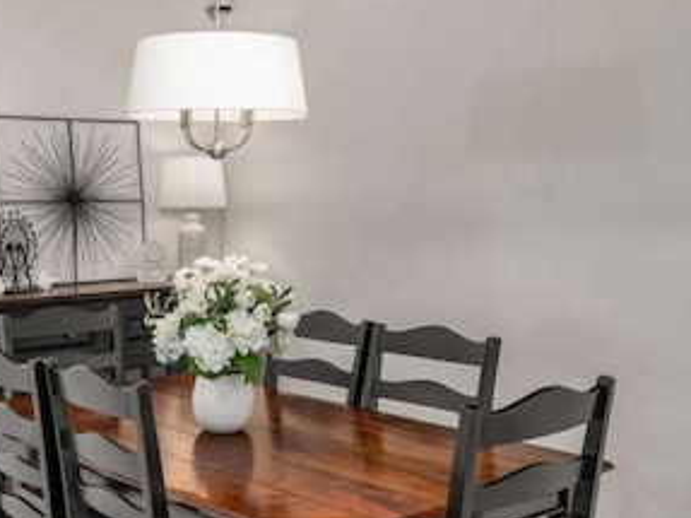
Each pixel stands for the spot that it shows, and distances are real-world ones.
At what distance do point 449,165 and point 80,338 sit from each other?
162 centimetres

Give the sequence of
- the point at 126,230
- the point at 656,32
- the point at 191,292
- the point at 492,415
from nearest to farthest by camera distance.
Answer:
the point at 492,415 → the point at 191,292 → the point at 656,32 → the point at 126,230

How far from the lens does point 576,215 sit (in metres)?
3.61

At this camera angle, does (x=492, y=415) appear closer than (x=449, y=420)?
Yes

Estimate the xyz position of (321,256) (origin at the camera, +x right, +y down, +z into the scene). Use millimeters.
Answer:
(-114, -14, 4573)

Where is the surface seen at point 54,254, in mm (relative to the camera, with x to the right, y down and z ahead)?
(-1283, -19, 4354)

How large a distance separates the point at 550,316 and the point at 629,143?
68 centimetres

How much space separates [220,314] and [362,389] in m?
0.77

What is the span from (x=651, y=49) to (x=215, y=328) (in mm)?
1841

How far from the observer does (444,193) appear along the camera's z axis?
403cm

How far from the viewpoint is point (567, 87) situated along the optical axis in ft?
11.8

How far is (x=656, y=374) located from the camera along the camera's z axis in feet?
11.3

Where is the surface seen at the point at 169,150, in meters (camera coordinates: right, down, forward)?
(-0.86, -0.53, 4.86)

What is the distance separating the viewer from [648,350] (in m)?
3.44

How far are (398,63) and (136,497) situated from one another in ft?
8.09

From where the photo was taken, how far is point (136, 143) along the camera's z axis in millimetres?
4710

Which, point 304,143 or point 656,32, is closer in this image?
point 656,32

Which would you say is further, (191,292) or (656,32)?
(656,32)

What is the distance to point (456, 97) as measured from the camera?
13.0 feet

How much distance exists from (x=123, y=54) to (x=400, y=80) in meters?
1.36

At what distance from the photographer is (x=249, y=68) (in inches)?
94.8

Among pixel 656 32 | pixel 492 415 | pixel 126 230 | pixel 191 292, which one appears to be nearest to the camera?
pixel 492 415

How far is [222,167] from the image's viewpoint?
16.2 feet
